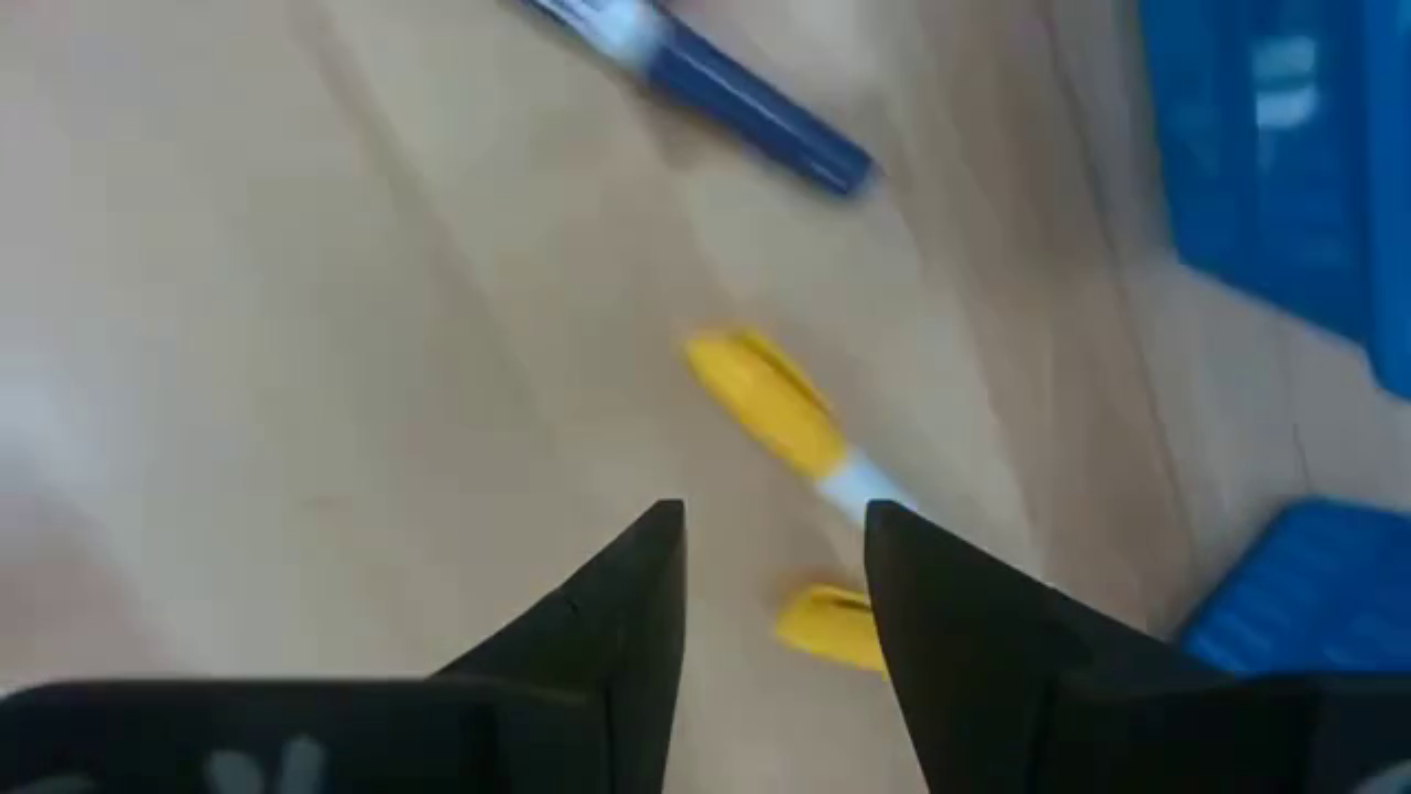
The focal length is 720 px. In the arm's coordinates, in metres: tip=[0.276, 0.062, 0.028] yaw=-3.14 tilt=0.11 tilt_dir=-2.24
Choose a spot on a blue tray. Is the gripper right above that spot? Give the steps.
Blue tray: at (1282, 73)
Going straight down, the gripper lands at: (746, 438)
Gap right in the picture ≈ 0.072 m
Gap up in the picture ≈ 0.066 m
Picture right, in the arm's axes = (cos(yaw), sin(yaw)) = (cos(-3.14), sin(-3.14)) = (-1.000, -0.002)
Picture up, in the arm's axes = (-sin(yaw), cos(yaw)) = (0.002, -1.000)
Move = gap right × picture right + gap up × picture up = 0.072 × (-1.000, -0.002) + 0.066 × (0.002, -1.000) = (-0.072, -0.066) m
Target = tip + move = (0.276, 0.062) + (-0.072, -0.066) = (0.204, -0.004) m
Length of the move = √((-0.072)² + (-0.066)²) = 0.098 m
Lined up (within 0.02 m)? 0.098 ≥ 0.02, so no
